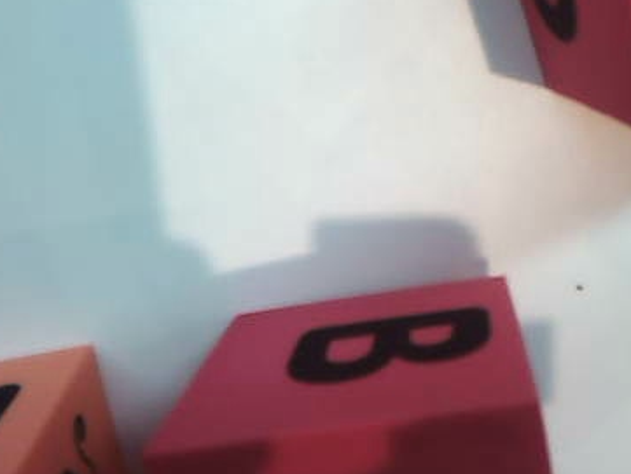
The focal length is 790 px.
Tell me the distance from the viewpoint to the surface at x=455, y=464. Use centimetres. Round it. ~9 cm
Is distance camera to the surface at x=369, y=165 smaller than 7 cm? no
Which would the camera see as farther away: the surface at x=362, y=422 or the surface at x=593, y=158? the surface at x=593, y=158
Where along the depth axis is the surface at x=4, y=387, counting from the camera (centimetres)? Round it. ~14 cm
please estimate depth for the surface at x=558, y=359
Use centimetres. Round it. ~16 cm
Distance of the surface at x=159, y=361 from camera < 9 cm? no
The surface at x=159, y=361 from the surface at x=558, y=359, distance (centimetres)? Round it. ~8 cm
